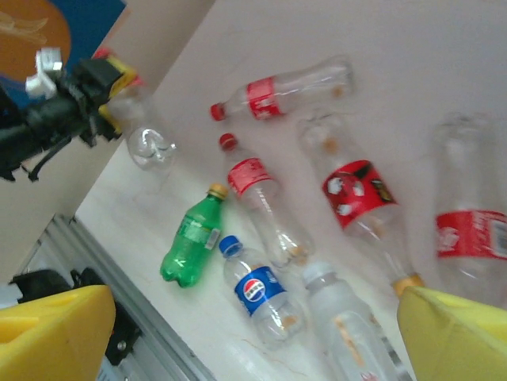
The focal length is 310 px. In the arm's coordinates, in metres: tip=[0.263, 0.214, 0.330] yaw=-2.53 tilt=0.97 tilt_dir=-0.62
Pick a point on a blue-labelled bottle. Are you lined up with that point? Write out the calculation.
Blue-labelled bottle: pixel (277, 317)
Going straight down, the gripper lands at: (373, 322)
Error right in the image ≈ -0.104 m
Error up in the image ≈ 0.005 m
Image right, in the arm's axes = (cos(yaw), sin(yaw)) = (cos(-2.53), sin(-2.53)) = (-0.819, -0.574)
Image up, in the arm's axes = (-sin(yaw), cos(yaw)) = (0.574, -0.819)
Move = error right × image right + error up × image up = -0.104 × (-0.819, -0.574) + 0.005 × (0.574, -0.819) = (0.088, 0.056) m
New position = tip + move = (0.263, 0.214) + (0.088, 0.056) = (0.351, 0.270) m
Length of the move = √(0.088² + 0.056²) = 0.104 m
Lined up (within 0.02 m)? 0.104 ≥ 0.02, so no
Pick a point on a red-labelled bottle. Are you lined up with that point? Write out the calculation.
Red-labelled bottle: pixel (367, 210)
Going straight down, the gripper lands at: (373, 322)
Error right in the image ≈ 0.012 m
Error up in the image ≈ 0.110 m
Image right, in the arm's axes = (cos(yaw), sin(yaw)) = (cos(-2.53), sin(-2.53)) = (-0.819, -0.574)
Image up, in the arm's axes = (-sin(yaw), cos(yaw)) = (0.574, -0.819)
Move = error right × image right + error up × image up = 0.012 × (-0.819, -0.574) + 0.110 × (0.574, -0.819) = (0.053, -0.097) m
New position = tip + move = (0.263, 0.214) + (0.053, -0.097) = (0.316, 0.117) m
Length of the move = √(0.053² + (-0.097)²) = 0.111 m
Lined up (within 0.02 m)? 0.111 ≥ 0.02, so no
